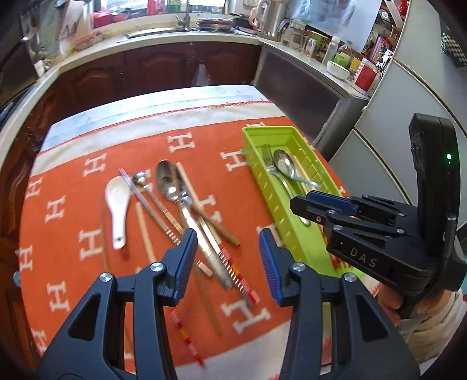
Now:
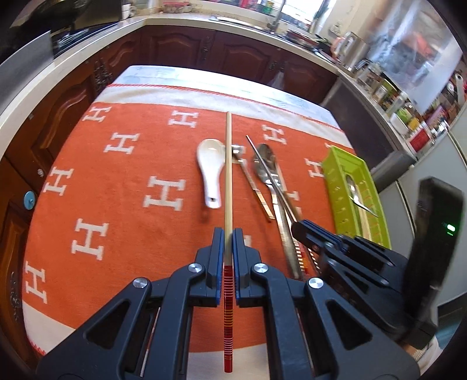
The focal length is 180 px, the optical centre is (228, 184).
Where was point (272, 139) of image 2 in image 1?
[179, 148]
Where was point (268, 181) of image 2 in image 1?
[176, 197]
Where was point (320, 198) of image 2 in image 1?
[244, 190]
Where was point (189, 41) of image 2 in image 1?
[103, 72]
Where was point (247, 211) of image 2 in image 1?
[160, 236]
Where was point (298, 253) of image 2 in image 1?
[225, 261]
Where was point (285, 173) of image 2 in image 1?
[195, 180]
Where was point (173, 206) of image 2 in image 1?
[99, 252]
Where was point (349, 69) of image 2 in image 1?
[272, 34]
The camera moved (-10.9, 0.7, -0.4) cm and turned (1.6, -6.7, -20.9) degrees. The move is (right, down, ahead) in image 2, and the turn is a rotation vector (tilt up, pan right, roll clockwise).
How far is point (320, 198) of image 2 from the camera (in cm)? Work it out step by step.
In image 1: (244, 190)
Lens distortion: too large to triangulate
Estimated depth ≈ 28.2 cm
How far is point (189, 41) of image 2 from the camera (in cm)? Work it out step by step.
In image 1: (103, 72)
Lens distortion: too large to triangulate
Estimated depth ≈ 64.4 cm
